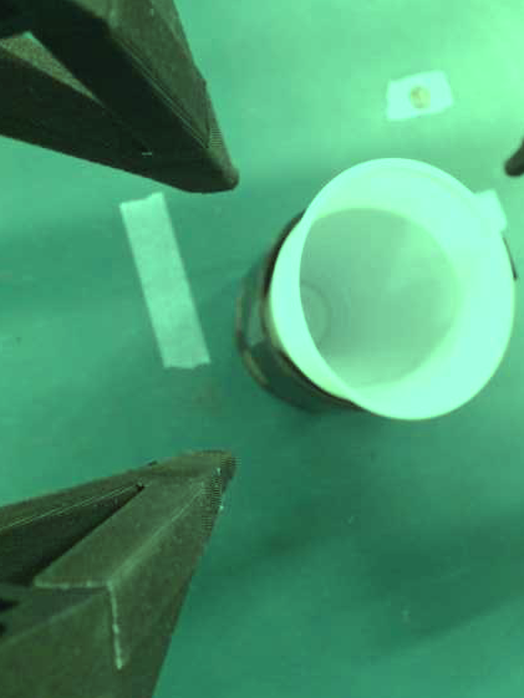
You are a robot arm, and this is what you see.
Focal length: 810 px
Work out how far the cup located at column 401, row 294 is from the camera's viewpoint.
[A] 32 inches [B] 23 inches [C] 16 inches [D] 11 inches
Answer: [D]
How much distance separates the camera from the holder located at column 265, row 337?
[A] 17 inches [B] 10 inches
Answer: [B]
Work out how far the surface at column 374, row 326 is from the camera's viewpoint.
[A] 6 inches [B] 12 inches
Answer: [B]
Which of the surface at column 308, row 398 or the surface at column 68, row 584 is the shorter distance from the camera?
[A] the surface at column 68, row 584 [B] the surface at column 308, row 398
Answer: [A]
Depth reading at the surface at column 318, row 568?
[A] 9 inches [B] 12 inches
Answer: [B]
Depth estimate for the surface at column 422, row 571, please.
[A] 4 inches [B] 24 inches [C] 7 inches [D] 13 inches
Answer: [D]
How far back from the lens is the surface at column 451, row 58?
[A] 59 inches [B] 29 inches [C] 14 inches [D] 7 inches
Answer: [C]
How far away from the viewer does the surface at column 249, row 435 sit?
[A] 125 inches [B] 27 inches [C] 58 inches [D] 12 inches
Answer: [D]
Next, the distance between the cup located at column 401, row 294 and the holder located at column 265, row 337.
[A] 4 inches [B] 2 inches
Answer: [B]
